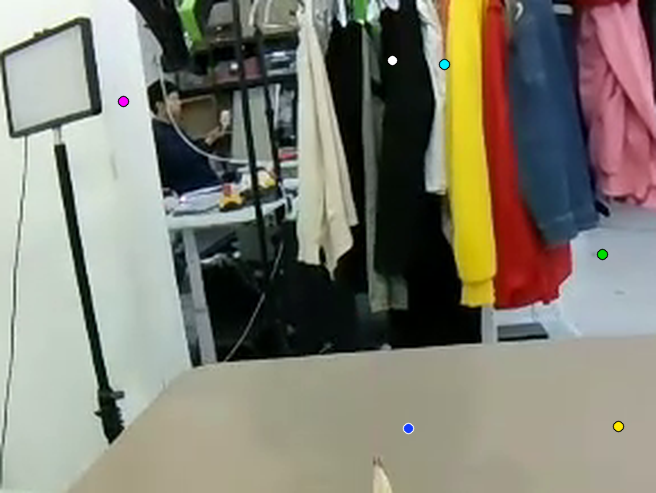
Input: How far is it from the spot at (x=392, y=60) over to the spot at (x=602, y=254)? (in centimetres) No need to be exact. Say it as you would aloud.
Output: three hundred sixty-six centimetres
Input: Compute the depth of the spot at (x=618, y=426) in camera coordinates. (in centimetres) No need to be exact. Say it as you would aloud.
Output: sixty-two centimetres
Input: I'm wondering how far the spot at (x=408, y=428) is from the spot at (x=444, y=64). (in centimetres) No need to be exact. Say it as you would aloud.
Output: one hundred twenty-eight centimetres
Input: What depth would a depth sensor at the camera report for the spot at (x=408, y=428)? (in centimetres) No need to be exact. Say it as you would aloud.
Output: sixty-seven centimetres
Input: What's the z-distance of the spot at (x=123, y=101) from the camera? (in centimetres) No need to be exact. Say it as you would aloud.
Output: one hundred ninety-five centimetres
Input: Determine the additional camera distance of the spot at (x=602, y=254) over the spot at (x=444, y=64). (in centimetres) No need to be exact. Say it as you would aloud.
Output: three hundred twenty-eight centimetres
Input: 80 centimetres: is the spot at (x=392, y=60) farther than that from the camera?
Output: yes
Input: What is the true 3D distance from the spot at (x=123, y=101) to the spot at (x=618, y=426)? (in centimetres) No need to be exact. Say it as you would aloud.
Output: one hundred sixty centimetres
